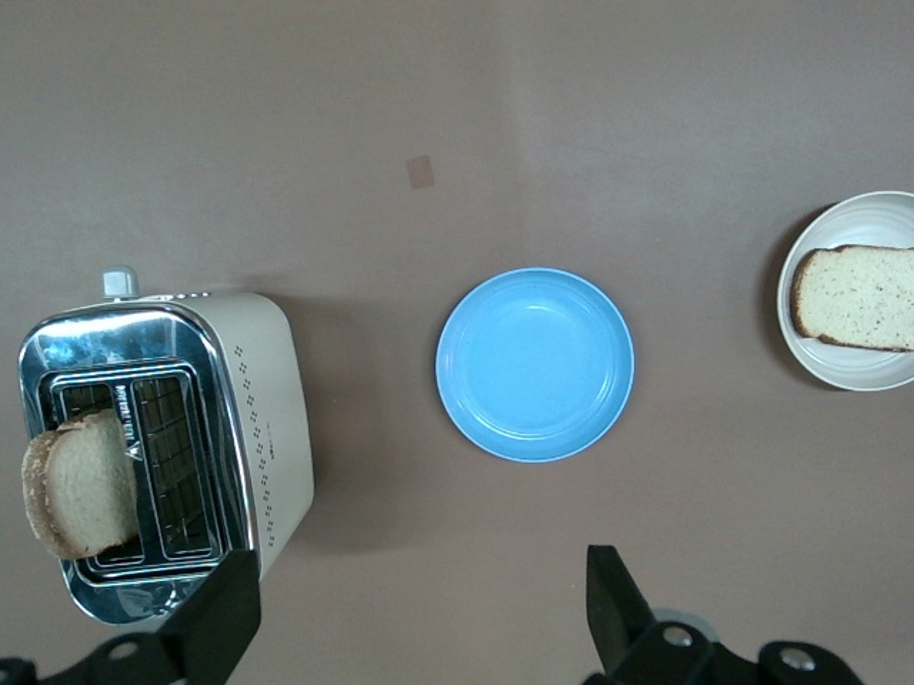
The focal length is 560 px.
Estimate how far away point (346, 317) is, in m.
0.573
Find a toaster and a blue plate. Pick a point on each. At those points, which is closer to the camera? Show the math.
Toaster: at (197, 374), depth ≈ 39.7 cm
Blue plate: at (534, 364), depth ≈ 57.3 cm
Compare the depths: 39.7 < 57.3
Answer: toaster
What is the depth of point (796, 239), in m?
0.563
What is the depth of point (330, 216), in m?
0.559
